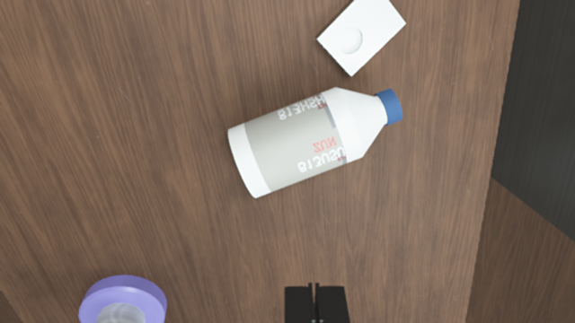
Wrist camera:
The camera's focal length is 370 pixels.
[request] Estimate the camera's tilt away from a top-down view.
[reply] 28°
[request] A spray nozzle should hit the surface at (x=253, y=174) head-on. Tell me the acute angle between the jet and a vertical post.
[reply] 5°
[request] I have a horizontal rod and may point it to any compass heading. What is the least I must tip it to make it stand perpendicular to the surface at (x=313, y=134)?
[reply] 62°
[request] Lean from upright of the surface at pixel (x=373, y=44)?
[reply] 90°
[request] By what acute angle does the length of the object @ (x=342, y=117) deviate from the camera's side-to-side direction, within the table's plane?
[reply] 20°
